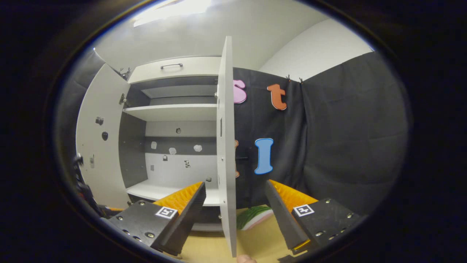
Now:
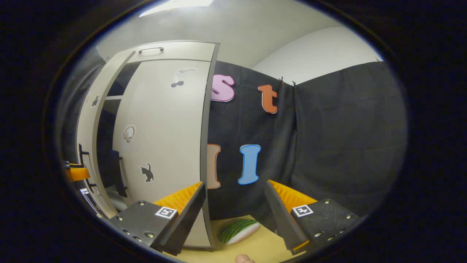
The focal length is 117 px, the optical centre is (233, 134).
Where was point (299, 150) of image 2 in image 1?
[309, 142]
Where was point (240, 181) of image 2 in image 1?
[256, 171]
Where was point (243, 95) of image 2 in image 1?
[254, 95]
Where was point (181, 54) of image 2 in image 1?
[197, 69]
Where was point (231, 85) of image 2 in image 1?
[243, 88]
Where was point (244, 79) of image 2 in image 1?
[254, 81]
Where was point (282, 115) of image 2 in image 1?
[291, 111]
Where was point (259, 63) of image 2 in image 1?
[266, 63]
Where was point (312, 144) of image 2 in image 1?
[320, 135]
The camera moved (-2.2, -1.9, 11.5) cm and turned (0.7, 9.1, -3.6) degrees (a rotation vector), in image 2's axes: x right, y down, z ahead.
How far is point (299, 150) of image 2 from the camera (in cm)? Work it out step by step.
Match in image 1: (309, 142)
Lens distortion: too large to triangulate
Depth by eye ≈ 82.3 cm
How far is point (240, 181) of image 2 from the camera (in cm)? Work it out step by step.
Match in image 1: (256, 171)
Lens distortion: too large to triangulate
Depth by eye ≈ 68.3 cm
